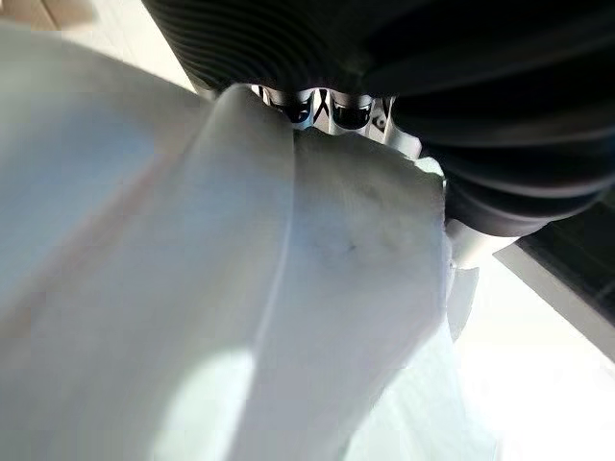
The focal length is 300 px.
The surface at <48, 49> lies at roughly 8 centimetres from the camera.
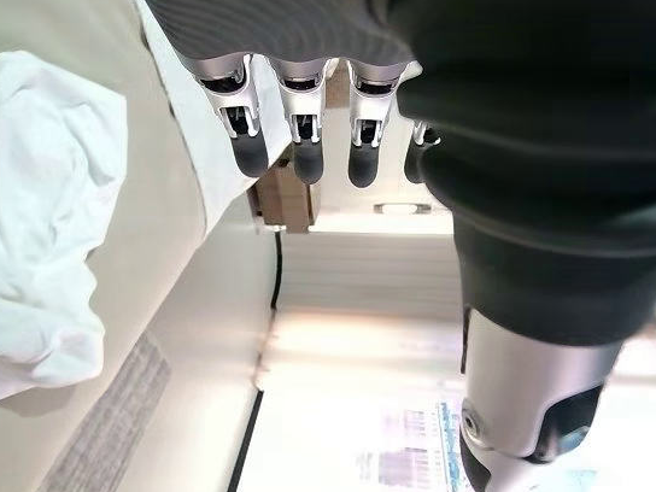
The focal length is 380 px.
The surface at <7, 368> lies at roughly 30 centimetres from the camera.
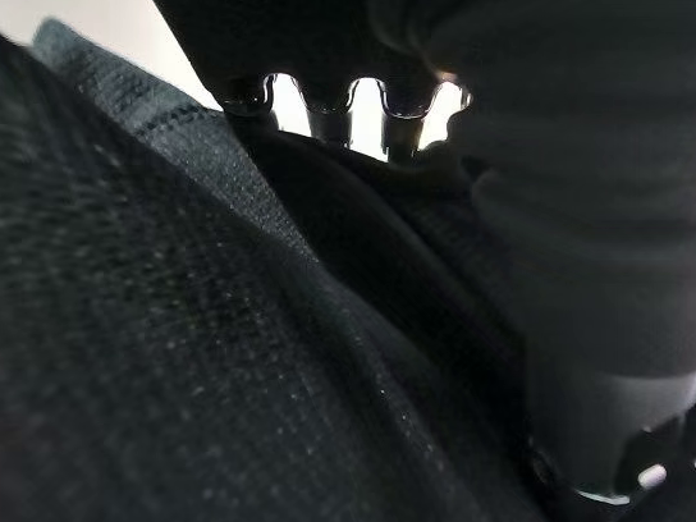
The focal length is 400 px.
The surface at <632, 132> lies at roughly 5 centimetres from the camera.
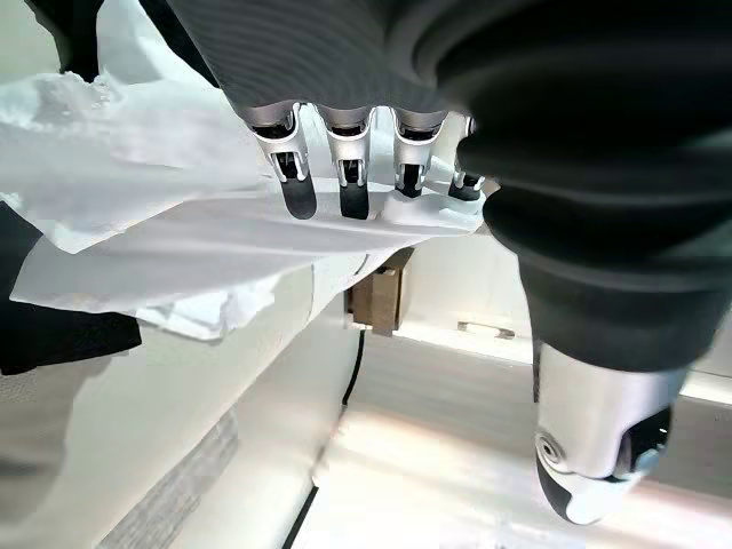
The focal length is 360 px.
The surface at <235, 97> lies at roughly 9 centimetres from the camera.
